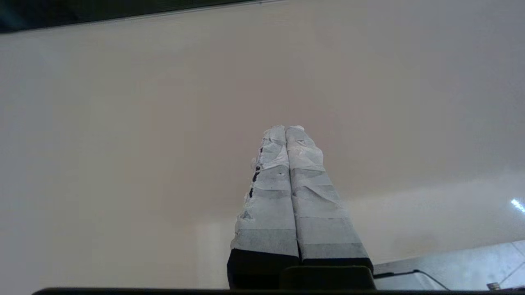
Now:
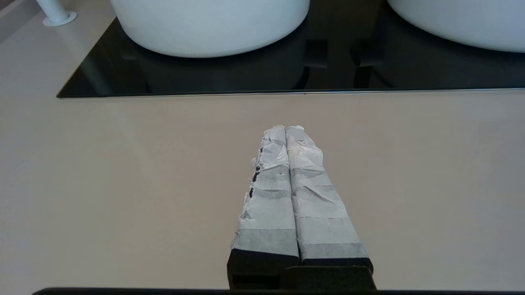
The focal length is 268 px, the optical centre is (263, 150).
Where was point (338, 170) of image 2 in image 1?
[303, 87]
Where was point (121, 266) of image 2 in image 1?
[87, 218]
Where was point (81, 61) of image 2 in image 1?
out of view
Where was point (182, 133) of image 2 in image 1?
[124, 67]
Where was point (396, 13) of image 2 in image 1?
out of view
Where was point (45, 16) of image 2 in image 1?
out of view
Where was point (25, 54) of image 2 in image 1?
out of view
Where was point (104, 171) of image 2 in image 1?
[41, 122]
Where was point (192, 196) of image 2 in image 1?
[150, 136]
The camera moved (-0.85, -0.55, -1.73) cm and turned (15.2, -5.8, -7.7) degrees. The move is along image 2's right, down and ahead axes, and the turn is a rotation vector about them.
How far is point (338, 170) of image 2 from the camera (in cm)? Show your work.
Same point in image 1: (303, 87)
Lens distortion: small
With the camera's turn undone = (303, 87) rotated by (-15.2, 5.8, 7.7) degrees = (333, 166)
Disparity in x = 333 - 338 = -5 px, too small to triangulate
Depth: about 26.3 cm
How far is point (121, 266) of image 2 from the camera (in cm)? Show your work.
Same point in image 1: (87, 218)
Lens distortion: small
With the camera's turn undone = (87, 218) rotated by (-15.2, 5.8, 7.7) degrees = (97, 269)
Disparity in x = 97 - 121 = -24 px
Pixels from centre = 97 - 263 = -166 px
Depth = (focal length * move right - pixels from centre * move ahead) / disparity = (268 * (-0.85) - (-166) * (-1.73)) / (-24) = (-227.8 - 287.18) / (-24) = -514.98 / (-24) = 21.5 cm
